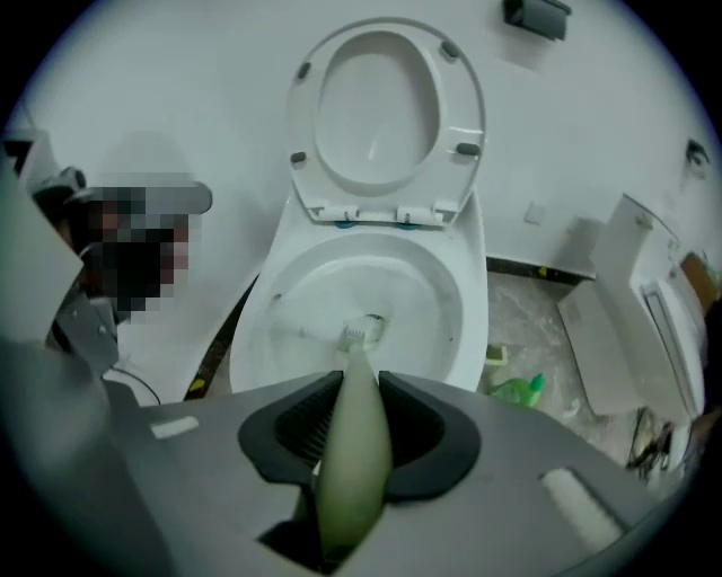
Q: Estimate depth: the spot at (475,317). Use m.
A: 0.198
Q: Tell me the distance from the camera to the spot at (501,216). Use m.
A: 0.534
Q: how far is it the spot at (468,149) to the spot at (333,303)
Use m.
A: 0.381
